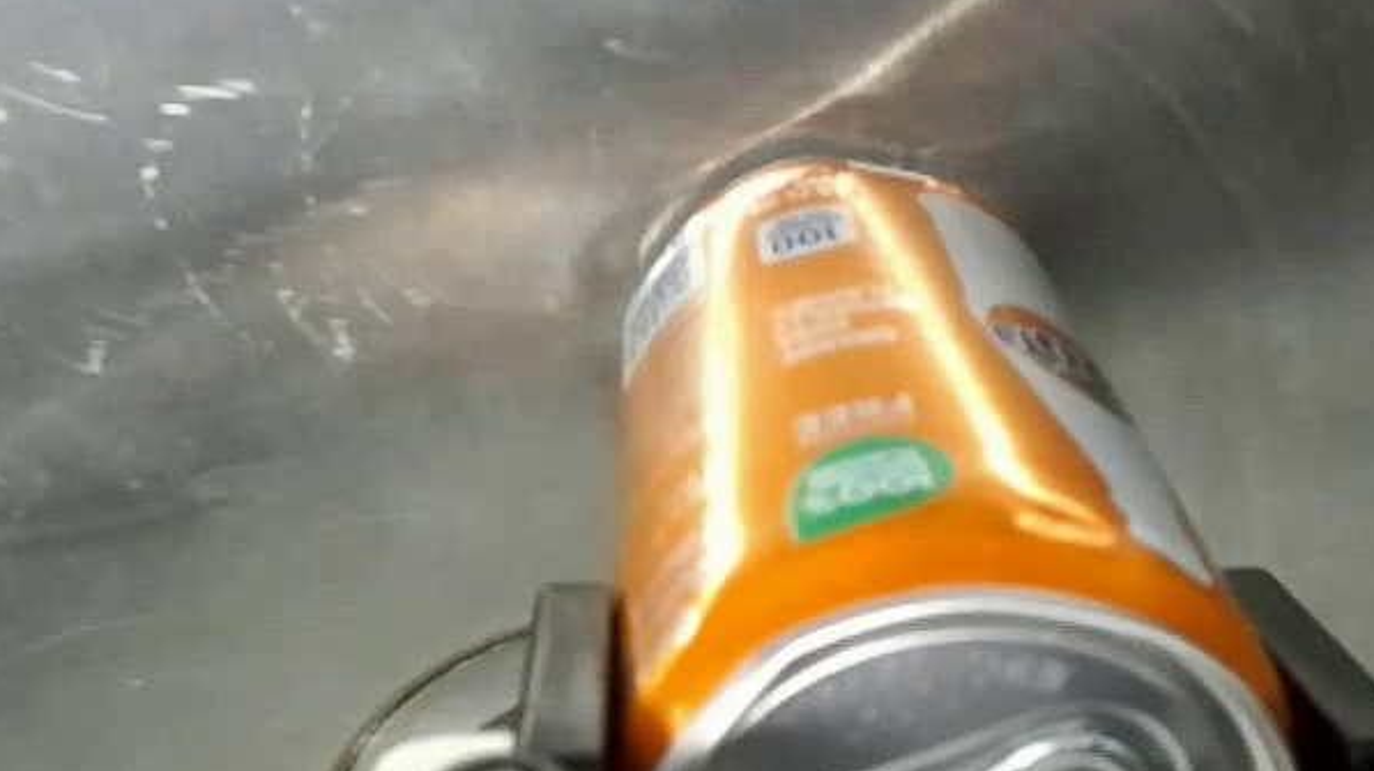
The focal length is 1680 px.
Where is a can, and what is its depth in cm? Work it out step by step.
Pixel: (951, 705)
Opposite edges: (619, 593), (1233, 604)
Size in the image = sqrt((1233 - 619)^2 + (604 - 593)^2) = 614 px
Actual size: about 5.3 cm
Distance = focal length * actual size / size in the image = 1680 * 5.3 / 614 = 14.5 cm
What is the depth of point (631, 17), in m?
0.210
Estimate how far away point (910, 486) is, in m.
0.140
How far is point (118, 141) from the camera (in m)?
0.218
